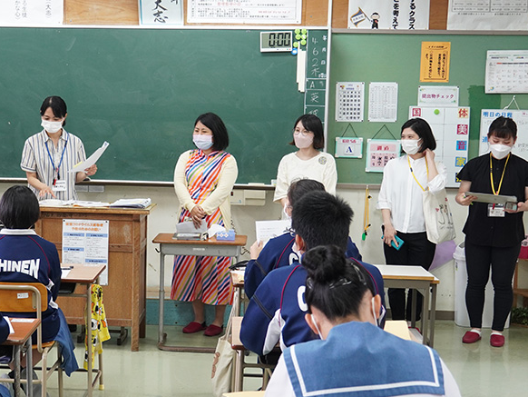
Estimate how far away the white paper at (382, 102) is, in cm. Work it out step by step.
Opposite edges: (382, 82), (382, 122)
Real size ≈ 31.2 cm
Apparent size = 122 - 82 = 40 px
Focal length ≈ 730 px
Distance = focal length · real size / apparent size = 730 · 31.2 / 40 = 569.4 cm
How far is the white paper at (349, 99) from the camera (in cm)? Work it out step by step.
Opposite edges: (349, 81), (349, 122)
Real size ≈ 31.5 cm
Apparent size = 122 - 81 = 41 px
Distance = focal length · real size / apparent size = 730 · 31.5 / 41 = 560.9 cm
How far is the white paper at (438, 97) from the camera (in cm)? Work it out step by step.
Opposite edges: (417, 95), (459, 96)
Real size ≈ 32.1 cm
Apparent size = √((459 - 417)² + (96 - 95)²) = 42 px
Distance = focal length · real size / apparent size = 730 · 32.1 / 42 = 557.9 cm
